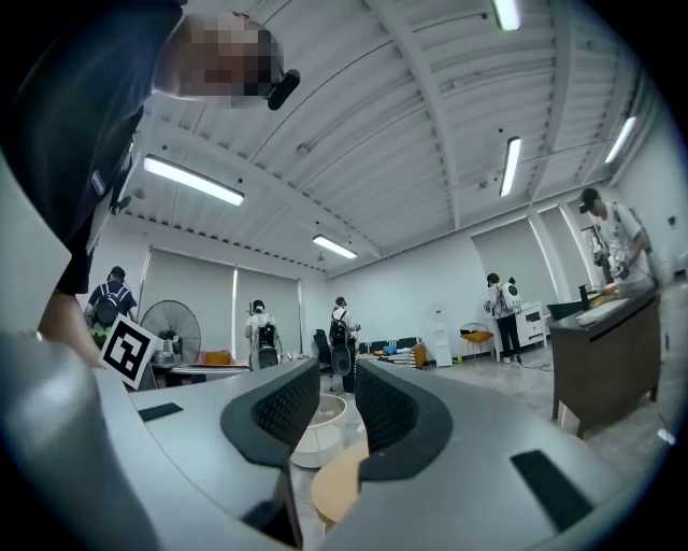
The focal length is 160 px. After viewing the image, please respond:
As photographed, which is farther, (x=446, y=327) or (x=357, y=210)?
(x=446, y=327)

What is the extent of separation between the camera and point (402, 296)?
3.61 m

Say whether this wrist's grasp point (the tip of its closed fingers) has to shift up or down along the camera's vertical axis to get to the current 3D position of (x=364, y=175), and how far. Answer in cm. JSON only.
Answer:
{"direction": "up", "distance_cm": 141.4}

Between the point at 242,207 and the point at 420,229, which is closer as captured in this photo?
the point at 242,207

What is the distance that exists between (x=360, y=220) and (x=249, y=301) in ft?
9.04

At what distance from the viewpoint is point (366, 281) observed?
4252mm

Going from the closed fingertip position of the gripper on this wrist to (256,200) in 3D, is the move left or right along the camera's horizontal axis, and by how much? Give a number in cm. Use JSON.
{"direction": "left", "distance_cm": 119.4}

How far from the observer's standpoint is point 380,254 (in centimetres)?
380.0

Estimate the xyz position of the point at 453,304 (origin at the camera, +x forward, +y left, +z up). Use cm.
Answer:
(293.5, -229.6, -47.2)

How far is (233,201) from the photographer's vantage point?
1535 mm

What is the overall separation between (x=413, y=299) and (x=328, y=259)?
2.32 meters

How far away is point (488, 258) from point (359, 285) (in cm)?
310.4

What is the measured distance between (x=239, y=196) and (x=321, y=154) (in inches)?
40.32

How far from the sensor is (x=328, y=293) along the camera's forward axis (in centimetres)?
487.3

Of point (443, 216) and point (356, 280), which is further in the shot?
point (356, 280)

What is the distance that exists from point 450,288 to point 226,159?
4.14m

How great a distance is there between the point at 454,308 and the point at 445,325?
15.48 inches

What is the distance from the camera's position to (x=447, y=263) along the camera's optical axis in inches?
123.44

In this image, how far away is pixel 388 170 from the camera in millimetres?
1812

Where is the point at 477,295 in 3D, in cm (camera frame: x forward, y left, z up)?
(266.5, -271.4, -28.5)

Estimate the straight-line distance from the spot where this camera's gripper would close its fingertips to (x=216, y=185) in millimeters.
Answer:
2008

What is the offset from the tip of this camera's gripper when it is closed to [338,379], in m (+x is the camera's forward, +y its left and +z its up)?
(2.942, 0.057, -1.970)

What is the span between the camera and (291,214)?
7.930 ft

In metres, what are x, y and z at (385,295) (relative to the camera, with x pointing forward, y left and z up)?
(3.868, -1.076, -0.352)

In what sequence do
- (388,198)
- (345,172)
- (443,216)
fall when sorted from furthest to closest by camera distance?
(443,216) > (388,198) > (345,172)

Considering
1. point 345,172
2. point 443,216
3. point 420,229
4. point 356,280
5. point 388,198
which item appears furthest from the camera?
point 356,280

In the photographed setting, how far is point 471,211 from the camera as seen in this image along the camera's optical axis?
2.64 meters
